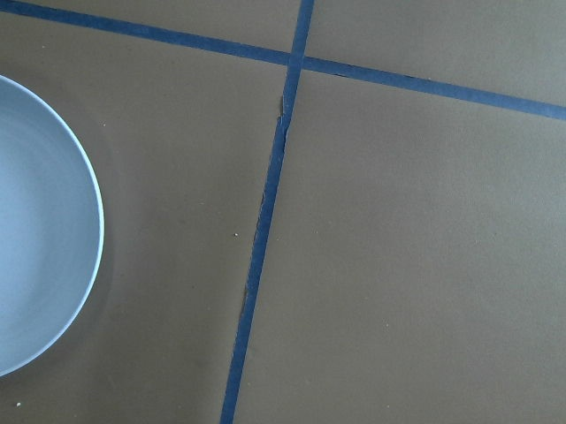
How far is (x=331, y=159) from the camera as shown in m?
0.32

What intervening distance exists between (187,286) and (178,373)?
0.223ft

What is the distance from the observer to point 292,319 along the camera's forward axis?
0.32m

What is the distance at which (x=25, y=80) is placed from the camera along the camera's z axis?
310mm

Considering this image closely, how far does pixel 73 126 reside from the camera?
12.28 inches

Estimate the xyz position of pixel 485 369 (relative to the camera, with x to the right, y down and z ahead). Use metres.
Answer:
(0.159, 0.126, 0.323)

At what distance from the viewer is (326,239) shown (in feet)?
1.04

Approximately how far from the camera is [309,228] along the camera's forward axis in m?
0.32

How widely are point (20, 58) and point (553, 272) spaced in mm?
445

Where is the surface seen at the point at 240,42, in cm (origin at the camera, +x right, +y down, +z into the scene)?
(-3.3, -12.8, 31.2)

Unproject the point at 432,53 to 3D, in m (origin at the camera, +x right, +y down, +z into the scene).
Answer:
(0.115, -0.122, 0.315)

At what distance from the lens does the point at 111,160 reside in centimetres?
31.3

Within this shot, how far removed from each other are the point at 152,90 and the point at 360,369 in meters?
0.27

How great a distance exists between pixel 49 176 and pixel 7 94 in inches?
2.45

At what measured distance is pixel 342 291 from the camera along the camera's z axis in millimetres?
319

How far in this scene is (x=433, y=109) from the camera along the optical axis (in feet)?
1.04

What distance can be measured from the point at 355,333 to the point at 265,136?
0.17 m

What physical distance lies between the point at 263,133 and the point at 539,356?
0.919 ft
